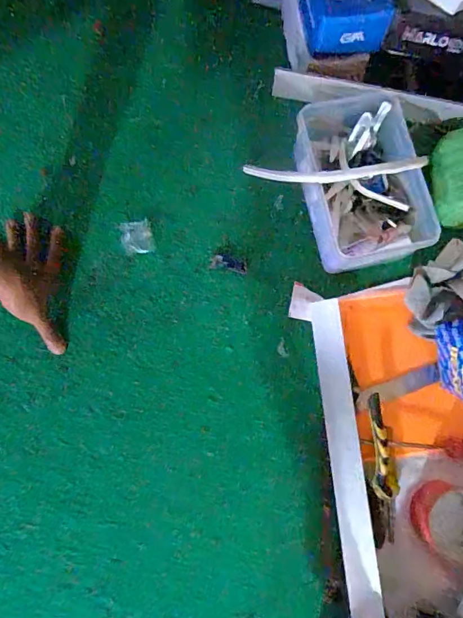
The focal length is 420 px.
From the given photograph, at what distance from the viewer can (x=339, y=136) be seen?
638mm

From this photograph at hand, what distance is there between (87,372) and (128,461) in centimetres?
13.6

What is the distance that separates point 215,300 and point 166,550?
0.348 metres

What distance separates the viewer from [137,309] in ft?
2.055

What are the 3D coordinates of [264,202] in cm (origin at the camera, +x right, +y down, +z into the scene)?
(5.2, -16.7, 65.9)

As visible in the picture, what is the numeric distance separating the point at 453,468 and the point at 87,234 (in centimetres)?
62.5

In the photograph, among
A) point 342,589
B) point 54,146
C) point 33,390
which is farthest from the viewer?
point 54,146

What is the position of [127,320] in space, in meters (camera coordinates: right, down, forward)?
(-0.154, 0.017, 0.624)

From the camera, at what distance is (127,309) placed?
62.6 cm

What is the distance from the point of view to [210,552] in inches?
22.20

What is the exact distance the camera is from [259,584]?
55.2cm

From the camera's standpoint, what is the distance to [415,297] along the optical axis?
0.603m

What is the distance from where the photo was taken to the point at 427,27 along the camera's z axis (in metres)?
0.595

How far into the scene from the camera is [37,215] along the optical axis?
641mm

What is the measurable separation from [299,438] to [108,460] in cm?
26.4

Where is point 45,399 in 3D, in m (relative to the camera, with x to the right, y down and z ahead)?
(-0.262, 0.127, 0.593)

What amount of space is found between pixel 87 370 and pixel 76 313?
0.281 ft

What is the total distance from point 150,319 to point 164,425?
154 mm

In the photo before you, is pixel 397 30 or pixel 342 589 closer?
pixel 342 589

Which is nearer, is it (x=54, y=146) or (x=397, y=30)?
(x=397, y=30)

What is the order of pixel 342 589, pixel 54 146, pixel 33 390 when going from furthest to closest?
pixel 54 146, pixel 33 390, pixel 342 589

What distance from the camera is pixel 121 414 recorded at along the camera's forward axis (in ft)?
1.936

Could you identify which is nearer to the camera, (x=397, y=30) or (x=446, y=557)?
(x=446, y=557)
